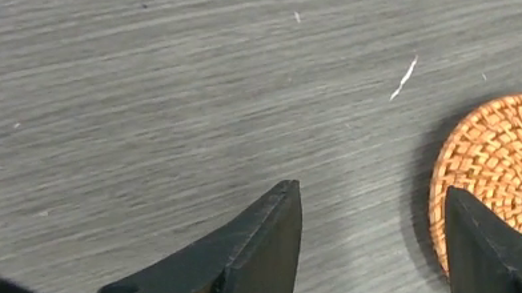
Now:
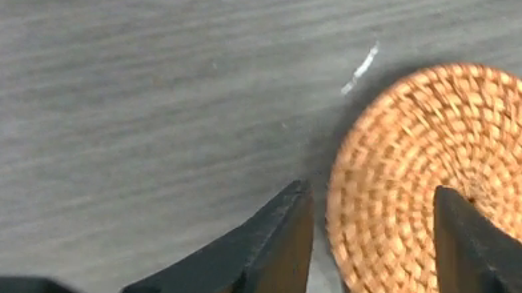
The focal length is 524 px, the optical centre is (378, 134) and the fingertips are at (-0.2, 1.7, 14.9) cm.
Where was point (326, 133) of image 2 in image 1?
[382, 130]
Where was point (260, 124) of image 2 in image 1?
[328, 125]
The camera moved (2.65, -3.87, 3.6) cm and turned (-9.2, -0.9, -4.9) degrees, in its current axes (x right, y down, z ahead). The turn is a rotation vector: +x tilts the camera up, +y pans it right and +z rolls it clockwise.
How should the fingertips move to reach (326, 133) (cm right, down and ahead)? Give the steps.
Match in image 1: (382, 130)
Lens distortion: small
Without the rotation = (382, 130) rotated by (9.2, 0.9, 4.9) degrees = (394, 46)
Shift in y = 46 − 133 = -87 px
Pixels from centre = 46 − 134 = -88 px
Depth = (focal length × move down − pixels from centre × move ahead) / shift = (524 × (-3.87) − (-88) × 3.6) / (-87) = (-2027.88 − (-316.8)) / (-87) = -1711.08 / (-87) = 19.7 cm
Right of the camera = (x − centre x) × depth / focal length = (326 − 378) × 19.7 / 524 = -2.0 cm
Down from the camera = (y − centre y) × depth / focal length = (133 − 134) × 19.7 / 524 = 0.0 cm
From the fingertips = (right, down, depth) − fingertips = (-2.0, 0.0, 19.7) − (-0.2, 1.7, 14.9) = (-1.8, -1.7, 4.8) cm
If I closed now, would that point be between the fingertips? no
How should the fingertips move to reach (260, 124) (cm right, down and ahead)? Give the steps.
Match in image 1: (328, 125)
Lens distortion: small
Without the rotation = (328, 125) rotated by (9.2, 0.9, 4.9) degrees = (340, 36)
Shift in y = 36 − 124 = -88 px
Pixels from centre = 36 − 134 = -98 px
Depth = (focal length × move down − pixels from centre × move ahead) / shift = (524 × (-3.87) − (-98) × 3.6) / (-88) = (-2027.88 − (-352.8)) / (-88) = -1675.08 / (-88) = 19.0 cm
Right of the camera = (x − centre x) × depth / focal length = (260 − 378) × 19.0 / 524 = -4.3 cm
Down from the camera = (y − centre y) × depth / focal length = (124 − 134) × 19.0 / 524 = -0.4 cm
From the fingertips = (right, down, depth) − fingertips = (-4.3, -0.4, 19.0) − (-0.2, 1.7, 14.9) = (-4.1, -2.1, 4.1) cm
If I closed now, would that point be between the fingertips? no
